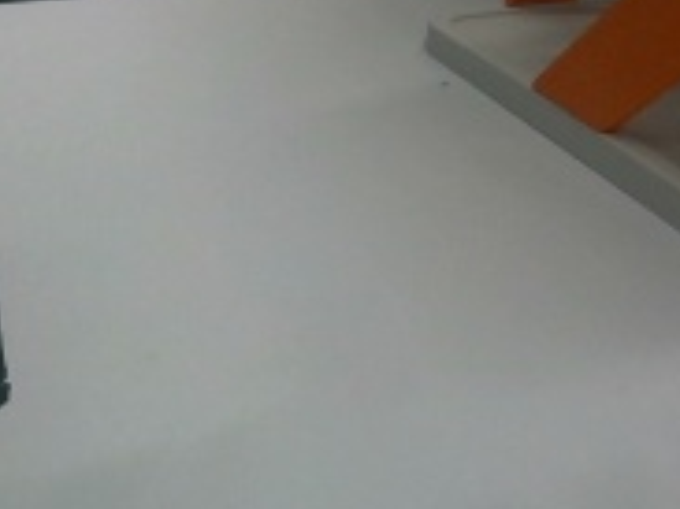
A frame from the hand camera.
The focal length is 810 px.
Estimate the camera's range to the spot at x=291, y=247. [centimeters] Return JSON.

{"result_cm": 22.4}

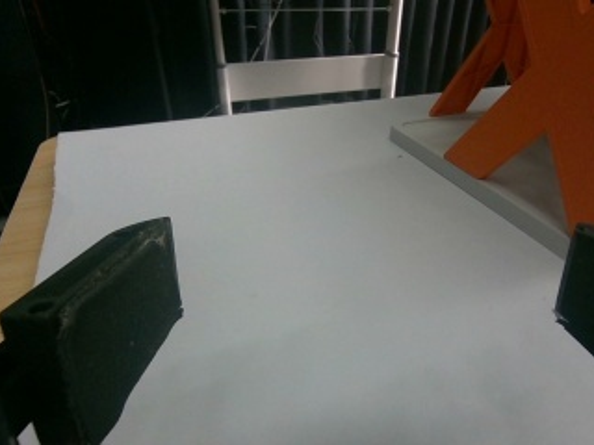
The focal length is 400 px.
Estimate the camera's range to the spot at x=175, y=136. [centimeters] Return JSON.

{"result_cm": 35.6}

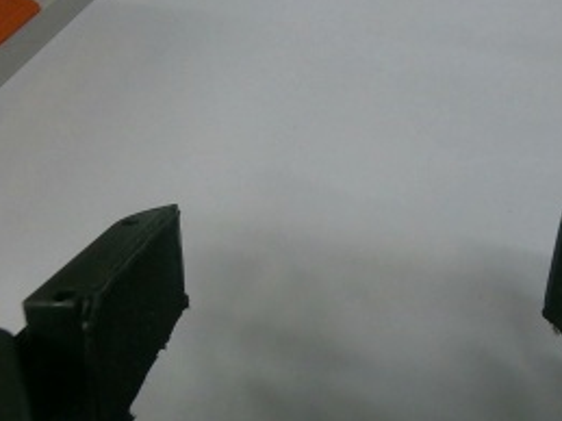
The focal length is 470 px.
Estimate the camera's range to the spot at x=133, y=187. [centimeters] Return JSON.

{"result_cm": 16.0}

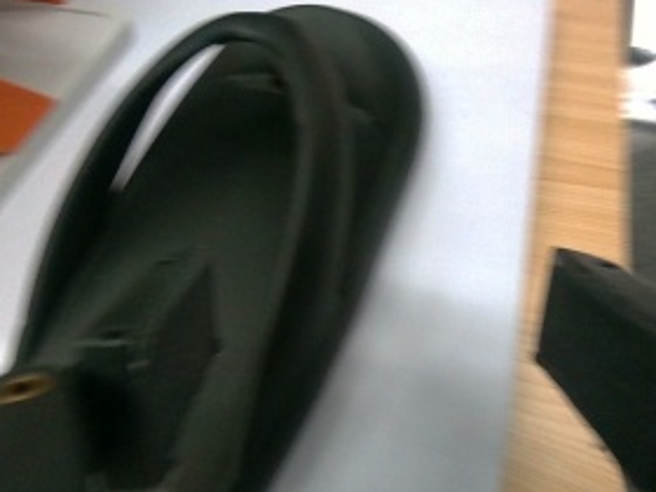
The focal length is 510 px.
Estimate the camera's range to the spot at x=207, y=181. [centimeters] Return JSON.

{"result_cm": 21.0}

